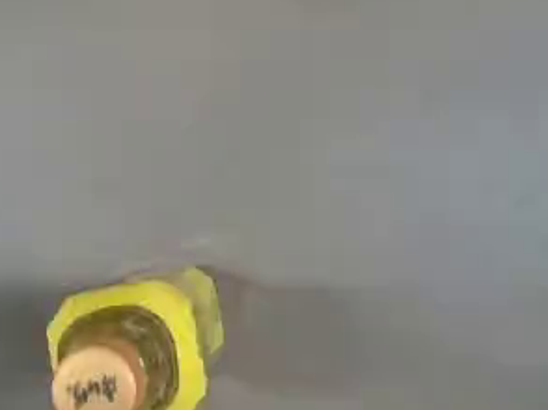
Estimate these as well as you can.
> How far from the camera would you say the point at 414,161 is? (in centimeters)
46.0 cm
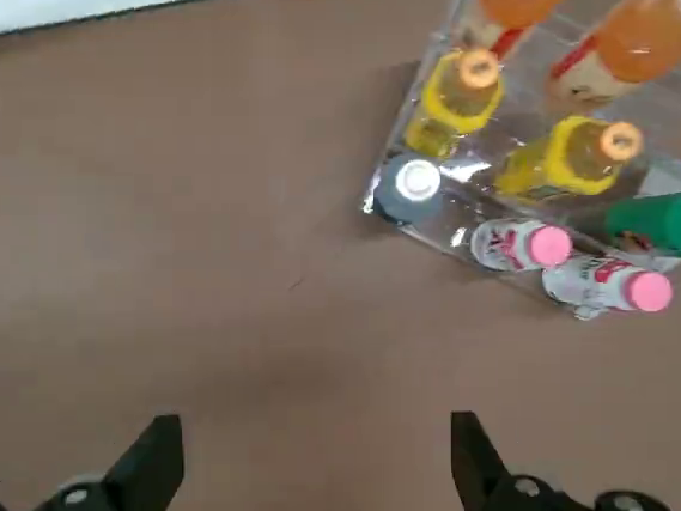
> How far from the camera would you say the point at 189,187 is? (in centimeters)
66.0 cm
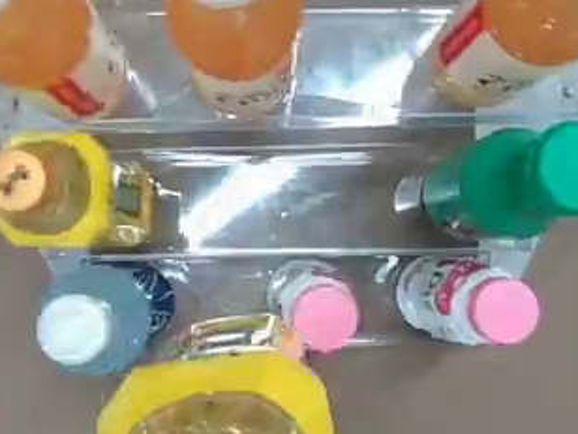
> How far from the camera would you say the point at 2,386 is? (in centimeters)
61.9 cm
